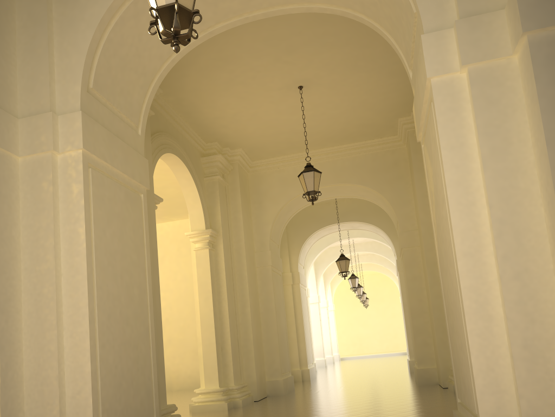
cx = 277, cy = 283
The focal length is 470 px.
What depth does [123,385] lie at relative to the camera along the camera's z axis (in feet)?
17.5

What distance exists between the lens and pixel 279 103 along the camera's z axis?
34.4 ft

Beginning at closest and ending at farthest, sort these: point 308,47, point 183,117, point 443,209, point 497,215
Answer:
point 497,215
point 443,209
point 308,47
point 183,117

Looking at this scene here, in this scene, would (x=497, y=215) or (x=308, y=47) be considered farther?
(x=308, y=47)

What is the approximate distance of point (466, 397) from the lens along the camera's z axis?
450 centimetres

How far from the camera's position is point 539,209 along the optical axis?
154 inches

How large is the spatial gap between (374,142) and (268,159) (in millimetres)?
2984

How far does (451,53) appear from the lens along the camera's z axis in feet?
14.0

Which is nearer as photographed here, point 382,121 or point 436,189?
point 436,189

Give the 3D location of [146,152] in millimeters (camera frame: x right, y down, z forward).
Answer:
(-2284, -2291, 8282)

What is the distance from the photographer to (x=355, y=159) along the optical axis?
13101 mm

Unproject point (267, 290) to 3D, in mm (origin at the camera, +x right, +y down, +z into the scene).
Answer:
(-280, 163, 13262)

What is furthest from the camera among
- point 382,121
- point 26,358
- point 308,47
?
point 382,121

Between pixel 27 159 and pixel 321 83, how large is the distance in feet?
21.5

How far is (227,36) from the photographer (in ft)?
26.5

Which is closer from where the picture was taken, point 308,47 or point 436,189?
point 436,189

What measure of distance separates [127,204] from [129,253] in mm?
613

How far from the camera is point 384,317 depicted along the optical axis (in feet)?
126

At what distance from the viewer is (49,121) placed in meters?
5.06

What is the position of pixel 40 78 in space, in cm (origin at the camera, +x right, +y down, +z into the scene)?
(-259, -225, 519)

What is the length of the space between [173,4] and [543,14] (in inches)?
113

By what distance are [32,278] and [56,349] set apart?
803 millimetres

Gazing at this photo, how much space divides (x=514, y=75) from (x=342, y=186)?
9380 millimetres
